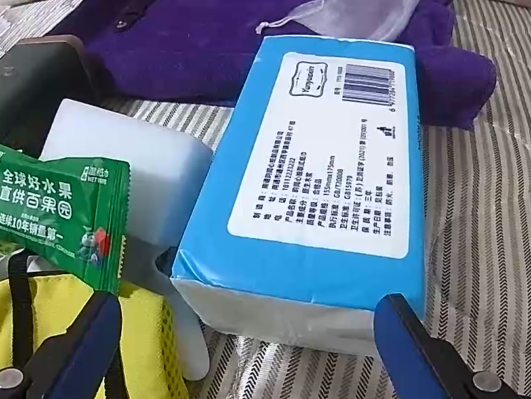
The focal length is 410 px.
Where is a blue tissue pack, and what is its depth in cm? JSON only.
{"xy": [303, 230], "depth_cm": 13.9}
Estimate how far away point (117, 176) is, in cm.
15.6
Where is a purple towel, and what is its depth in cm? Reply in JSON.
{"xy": [168, 28], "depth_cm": 35.7}
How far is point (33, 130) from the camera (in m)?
0.241
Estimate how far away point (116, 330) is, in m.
0.103
